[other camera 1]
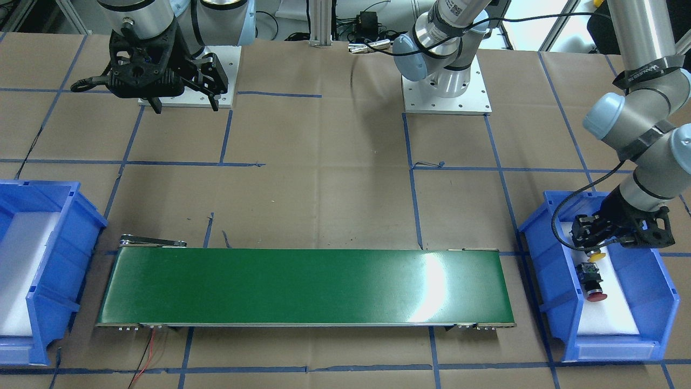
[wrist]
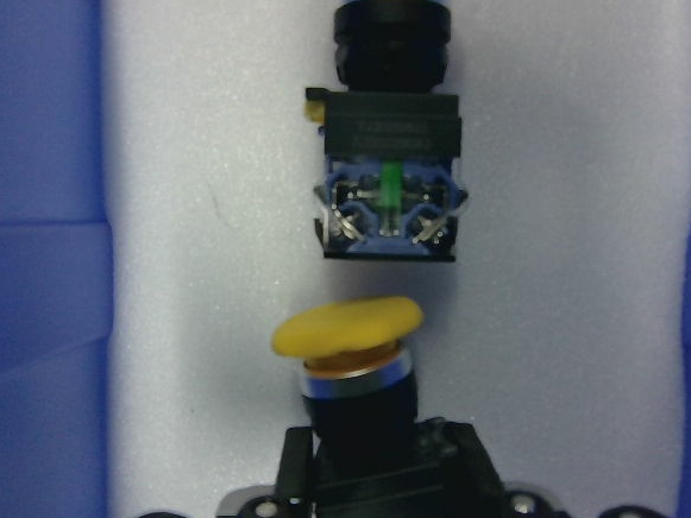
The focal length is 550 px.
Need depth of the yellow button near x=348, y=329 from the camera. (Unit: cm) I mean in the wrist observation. Approx. 13.1 cm
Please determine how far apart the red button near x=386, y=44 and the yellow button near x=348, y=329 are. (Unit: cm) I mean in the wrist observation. Approx. 6.8 cm
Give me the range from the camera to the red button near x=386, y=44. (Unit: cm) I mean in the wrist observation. Approx. 13.0 cm
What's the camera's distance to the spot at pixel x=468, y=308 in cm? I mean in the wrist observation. Approx. 16.3 cm
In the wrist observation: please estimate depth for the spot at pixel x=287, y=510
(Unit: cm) Approx. 11.0 cm
